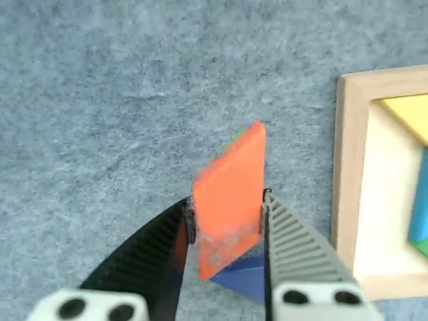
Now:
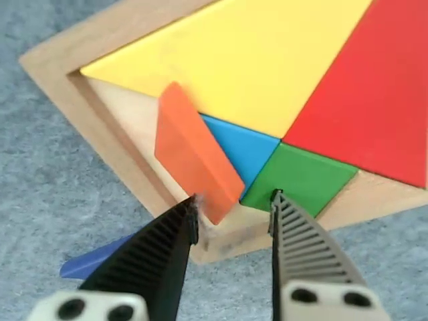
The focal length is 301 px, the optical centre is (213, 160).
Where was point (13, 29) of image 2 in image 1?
[345, 55]
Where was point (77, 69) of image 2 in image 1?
[381, 99]
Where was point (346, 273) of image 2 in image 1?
on the gripper
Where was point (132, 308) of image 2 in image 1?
on the gripper
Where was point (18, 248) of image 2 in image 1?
hidden
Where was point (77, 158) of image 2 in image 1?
[303, 165]
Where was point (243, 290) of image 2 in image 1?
out of view
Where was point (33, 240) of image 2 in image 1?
hidden
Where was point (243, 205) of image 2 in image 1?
[409, 247]
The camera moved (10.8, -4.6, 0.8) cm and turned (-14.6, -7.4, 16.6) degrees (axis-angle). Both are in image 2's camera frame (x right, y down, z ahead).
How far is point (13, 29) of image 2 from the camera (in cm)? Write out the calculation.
In image 1: (345, 55)
Lens distortion: small
Corrected for the turn = (345, 55) rotated by (14.6, 7.4, -16.6) degrees = (363, -103)
Disparity in x = 363 - 13 = 350 px
Pixels from centre = 363 - 213 = 150 px
Depth = (focal length · move right - pixels from centre · move ahead) / disparity = (301 · 10.8 - 150 · 0.8) / 350 = (3250.8 - 120) / 350 = 3130.8 / 350 = 8.9 cm
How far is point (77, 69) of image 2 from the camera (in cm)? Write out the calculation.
In image 1: (381, 99)
Lens distortion: small
Corrected for the turn = (381, 99) rotated by (14.6, 7.4, -16.6) degrees = (418, -60)
Disparity in x = 418 - 77 = 341 px
Pixels from centre = 418 - 213 = 205 px
Depth = (focal length · move right - pixels from centre · move ahead) / disparity = (301 · 10.8 - 205 · 0.8) / 341 = (3250.8 - 164) / 341 = 3086.8 / 341 = 9.1 cm
